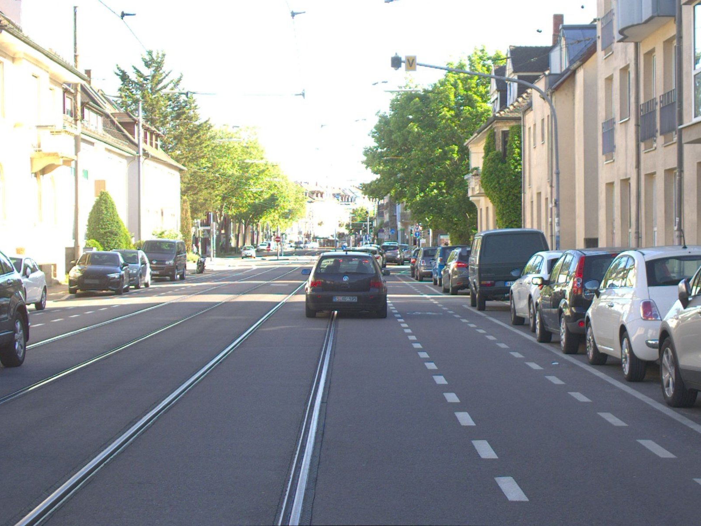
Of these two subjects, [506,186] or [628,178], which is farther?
[506,186]

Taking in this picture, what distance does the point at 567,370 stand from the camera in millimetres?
18343

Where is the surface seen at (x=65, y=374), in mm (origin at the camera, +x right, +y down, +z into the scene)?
(-3308, 1287, 17403)

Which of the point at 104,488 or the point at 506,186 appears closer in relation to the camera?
the point at 104,488

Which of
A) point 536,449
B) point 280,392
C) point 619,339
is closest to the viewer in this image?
point 536,449

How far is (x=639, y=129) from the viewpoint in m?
36.2

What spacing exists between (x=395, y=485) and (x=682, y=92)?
914 inches

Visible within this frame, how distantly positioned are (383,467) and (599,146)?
3723 cm

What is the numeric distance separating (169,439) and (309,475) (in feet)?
6.56

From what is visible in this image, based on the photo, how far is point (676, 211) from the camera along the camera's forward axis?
31945 mm

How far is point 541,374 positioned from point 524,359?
2.31 metres

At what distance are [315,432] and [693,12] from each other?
2007 centimetres

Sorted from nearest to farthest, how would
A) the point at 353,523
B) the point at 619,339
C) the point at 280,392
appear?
1. the point at 353,523
2. the point at 280,392
3. the point at 619,339

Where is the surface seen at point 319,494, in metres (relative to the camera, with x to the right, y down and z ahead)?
(-0.19, 1.42, 9.25)

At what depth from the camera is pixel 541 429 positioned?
495 inches

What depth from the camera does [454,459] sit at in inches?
425

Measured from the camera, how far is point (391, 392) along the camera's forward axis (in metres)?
15.4

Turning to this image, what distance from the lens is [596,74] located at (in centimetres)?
4656

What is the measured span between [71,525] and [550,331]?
16064mm

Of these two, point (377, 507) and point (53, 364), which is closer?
point (377, 507)

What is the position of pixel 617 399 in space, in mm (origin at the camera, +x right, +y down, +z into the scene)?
(2653, 1350, 14924)

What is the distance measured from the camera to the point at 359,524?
26.9 feet

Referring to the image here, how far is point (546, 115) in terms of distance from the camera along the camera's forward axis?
5442 cm
